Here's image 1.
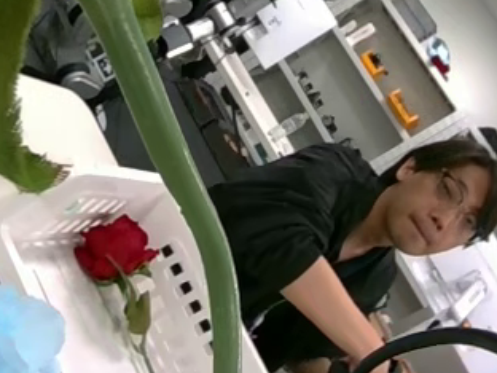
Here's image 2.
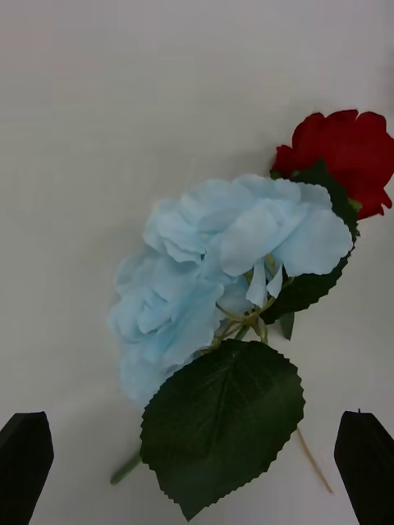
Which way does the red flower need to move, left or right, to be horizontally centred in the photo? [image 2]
left
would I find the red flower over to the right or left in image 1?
left
